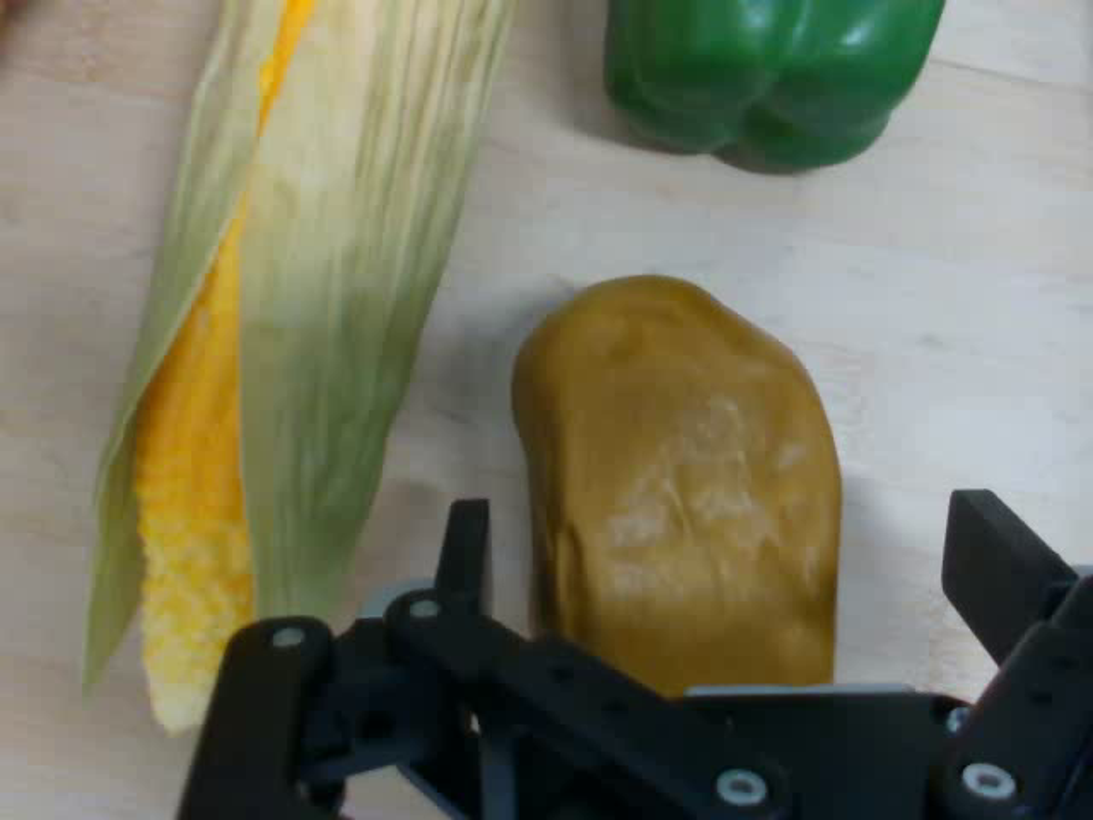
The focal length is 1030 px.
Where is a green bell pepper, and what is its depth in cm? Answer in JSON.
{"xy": [779, 84], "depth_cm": 19.2}
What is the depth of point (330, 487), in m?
0.181
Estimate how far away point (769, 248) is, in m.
0.233
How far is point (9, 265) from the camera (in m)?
0.221
